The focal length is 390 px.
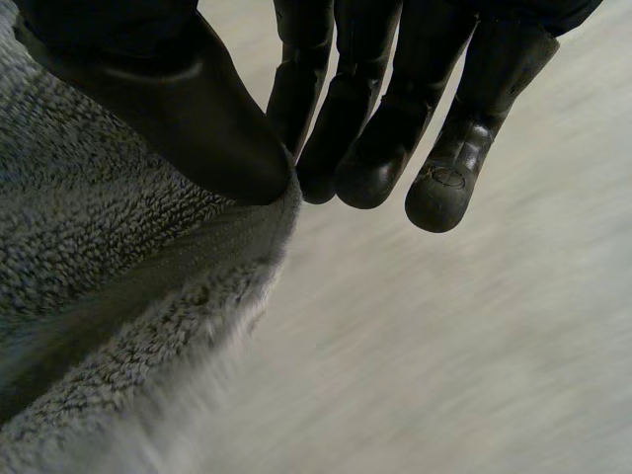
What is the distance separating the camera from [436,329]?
526 mm

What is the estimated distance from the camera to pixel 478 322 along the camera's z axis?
52.6 cm

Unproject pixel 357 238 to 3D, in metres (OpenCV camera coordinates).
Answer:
(0.064, 0.007, 0.552)

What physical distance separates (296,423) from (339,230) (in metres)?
0.264

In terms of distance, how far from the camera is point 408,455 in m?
0.498

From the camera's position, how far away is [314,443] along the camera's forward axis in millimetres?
504

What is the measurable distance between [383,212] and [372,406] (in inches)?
10.33

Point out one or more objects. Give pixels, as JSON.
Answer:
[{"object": "towel", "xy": [119, 286]}]

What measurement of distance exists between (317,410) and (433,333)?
18.5 centimetres

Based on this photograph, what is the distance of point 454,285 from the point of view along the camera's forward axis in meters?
0.536

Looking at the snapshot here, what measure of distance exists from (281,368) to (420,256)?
0.244 meters

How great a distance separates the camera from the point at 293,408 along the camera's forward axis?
0.512 meters

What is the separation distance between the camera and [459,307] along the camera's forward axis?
531 mm

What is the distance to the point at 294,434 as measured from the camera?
1.662ft

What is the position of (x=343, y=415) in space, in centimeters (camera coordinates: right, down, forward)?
(4.0, 23.8, 50.9)
